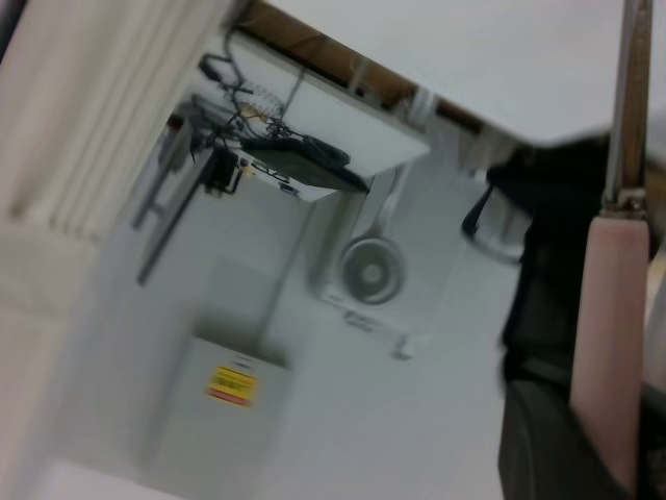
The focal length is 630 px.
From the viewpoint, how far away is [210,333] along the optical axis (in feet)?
9.337

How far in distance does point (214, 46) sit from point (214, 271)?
1.795 metres

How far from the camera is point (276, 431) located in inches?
115.17

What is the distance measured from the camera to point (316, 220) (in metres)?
2.894

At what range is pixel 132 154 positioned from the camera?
718mm

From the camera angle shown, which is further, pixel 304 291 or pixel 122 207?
pixel 304 291

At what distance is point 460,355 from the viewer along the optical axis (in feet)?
9.953

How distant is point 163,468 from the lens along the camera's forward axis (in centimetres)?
283.6

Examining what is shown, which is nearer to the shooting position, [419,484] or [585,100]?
[585,100]

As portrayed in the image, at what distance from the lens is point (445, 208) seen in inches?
109.38

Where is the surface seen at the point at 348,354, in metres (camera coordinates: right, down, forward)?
(0.094, 0.466, 2.964)

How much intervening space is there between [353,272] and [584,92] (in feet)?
6.286

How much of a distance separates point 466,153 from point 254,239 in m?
1.005

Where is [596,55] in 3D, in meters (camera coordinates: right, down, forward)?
(0.213, -0.158, 0.506)

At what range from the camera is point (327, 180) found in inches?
66.50

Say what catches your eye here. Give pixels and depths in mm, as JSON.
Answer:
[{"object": "pink spoon", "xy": [614, 313], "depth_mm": 130}]

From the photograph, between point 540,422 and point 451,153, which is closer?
point 540,422

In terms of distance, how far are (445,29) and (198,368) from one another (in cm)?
247.1
